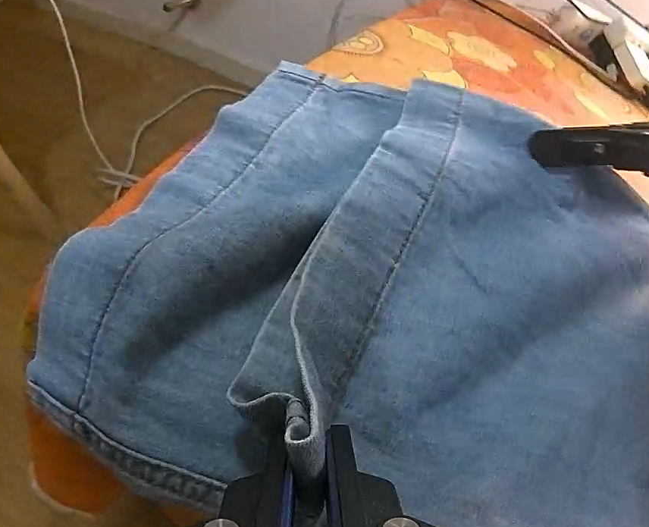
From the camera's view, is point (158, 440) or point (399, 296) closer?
point (158, 440)

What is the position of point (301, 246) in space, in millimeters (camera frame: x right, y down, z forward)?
(-8, -6, 159)

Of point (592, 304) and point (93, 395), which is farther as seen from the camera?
point (592, 304)

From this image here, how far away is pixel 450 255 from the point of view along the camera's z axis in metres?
0.168

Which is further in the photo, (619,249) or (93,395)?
(619,249)

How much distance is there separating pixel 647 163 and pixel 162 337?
19.4cm

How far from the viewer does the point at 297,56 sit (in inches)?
29.05

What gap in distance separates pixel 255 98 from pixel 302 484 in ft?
0.606

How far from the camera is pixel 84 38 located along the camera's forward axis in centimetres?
81.7

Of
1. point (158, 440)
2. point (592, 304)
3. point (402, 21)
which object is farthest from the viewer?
point (402, 21)

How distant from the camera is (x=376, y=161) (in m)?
0.179

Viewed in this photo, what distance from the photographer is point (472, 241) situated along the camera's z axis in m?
0.175

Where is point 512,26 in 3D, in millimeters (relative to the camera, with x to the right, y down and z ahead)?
(204, -262, 433)

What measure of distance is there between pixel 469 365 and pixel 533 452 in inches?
1.52

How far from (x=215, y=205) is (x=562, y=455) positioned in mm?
154

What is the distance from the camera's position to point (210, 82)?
2.608 feet

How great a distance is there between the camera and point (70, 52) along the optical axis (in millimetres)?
755

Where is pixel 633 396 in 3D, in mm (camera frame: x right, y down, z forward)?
(130, 51, 158)

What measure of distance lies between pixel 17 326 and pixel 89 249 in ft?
1.438

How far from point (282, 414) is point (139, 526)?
15.39 inches

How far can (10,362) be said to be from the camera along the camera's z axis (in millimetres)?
438

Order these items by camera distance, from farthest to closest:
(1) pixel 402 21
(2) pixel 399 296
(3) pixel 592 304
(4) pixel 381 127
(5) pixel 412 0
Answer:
(5) pixel 412 0 → (1) pixel 402 21 → (4) pixel 381 127 → (3) pixel 592 304 → (2) pixel 399 296

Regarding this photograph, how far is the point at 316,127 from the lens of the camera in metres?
0.210
